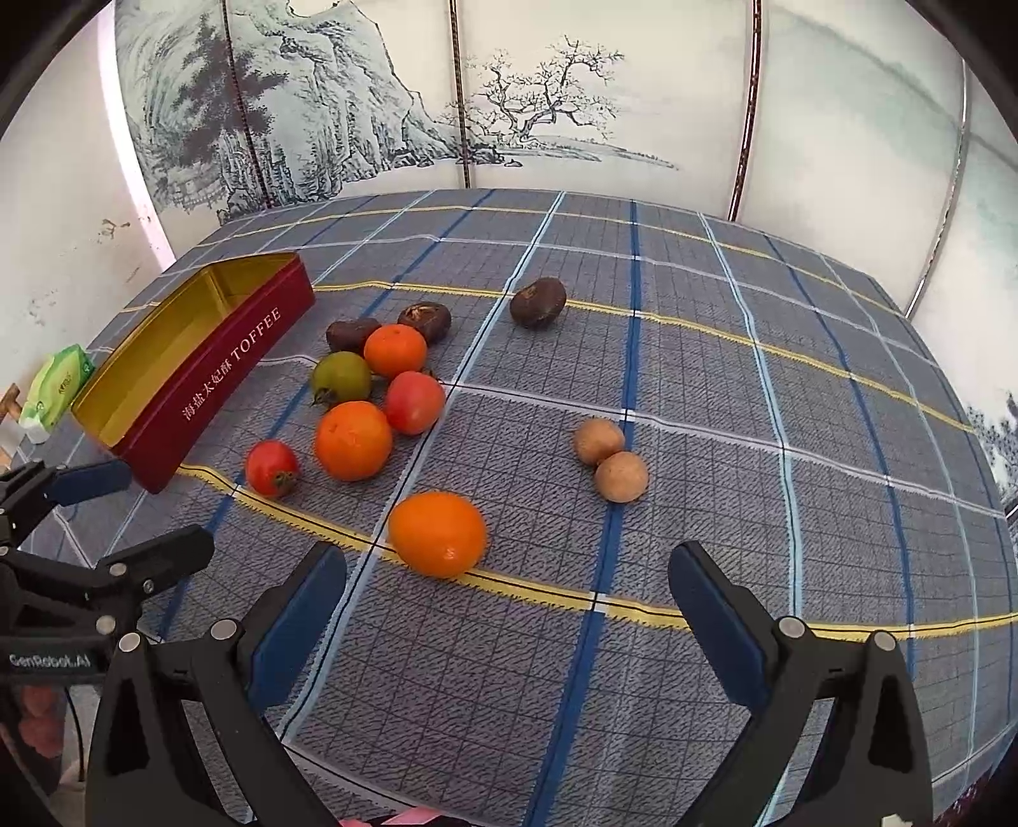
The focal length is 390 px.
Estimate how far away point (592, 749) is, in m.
0.111
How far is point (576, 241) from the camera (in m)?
0.371
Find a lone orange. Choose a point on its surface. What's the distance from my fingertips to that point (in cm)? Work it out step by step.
Where the fingertips would meet: pixel (509, 538), depth ≈ 12.9 cm
Lone orange: pixel (438, 533), depth ≈ 14.4 cm
Ahead = object depth − fingertip depth = 14.4 − 12.9 = 1.5 cm
Right of the fingertips ≈ -2.7 cm
Down from the fingertips ≈ 0.3 cm
Distance = √(ahead² + right² + down²) = √(1.5² + (-2.7)² + 0.3²) = 3.1 cm
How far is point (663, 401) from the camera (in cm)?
22.4
